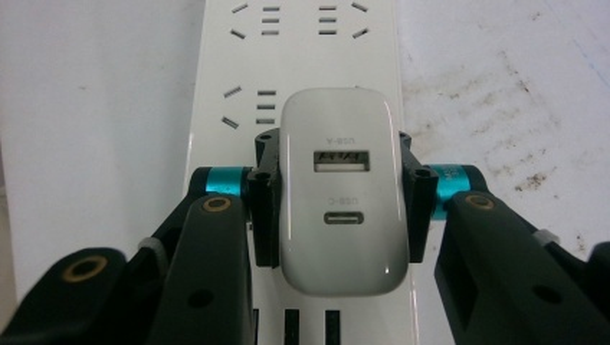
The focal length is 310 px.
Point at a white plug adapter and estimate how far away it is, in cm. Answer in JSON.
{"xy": [344, 242], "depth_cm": 8.3}
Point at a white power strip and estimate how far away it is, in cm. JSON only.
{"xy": [285, 46], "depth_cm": 13.4}
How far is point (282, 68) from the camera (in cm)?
13.2
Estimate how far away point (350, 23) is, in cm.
13.6
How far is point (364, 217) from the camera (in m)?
0.09
